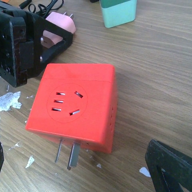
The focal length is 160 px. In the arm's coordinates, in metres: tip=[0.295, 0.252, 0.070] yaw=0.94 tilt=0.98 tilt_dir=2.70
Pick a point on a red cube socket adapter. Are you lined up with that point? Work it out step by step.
Red cube socket adapter: at (75, 106)
Where the gripper would land if it went straight down: (93, 160)
Offset right in the image ≈ 0.001 m
Offset up in the image ≈ 0.029 m
Image right, in the arm's axes = (cos(yaw), sin(yaw)) = (cos(0.94), sin(0.94)) = (0.590, 0.808)
Image up, in the arm's axes = (-sin(yaw), cos(yaw)) = (-0.808, 0.590)
Move = offset right × image right + offset up × image up = 0.001 × (0.590, 0.808) + 0.029 × (-0.808, 0.590) = (-0.023, 0.018) m
New position = tip + move = (0.295, 0.252) + (-0.023, 0.018) = (0.272, 0.270) m
Length of the move = √((-0.023)² + 0.018²) = 0.029 m
Lined up (within 0.02 m)? 0.029 ≥ 0.02, so no
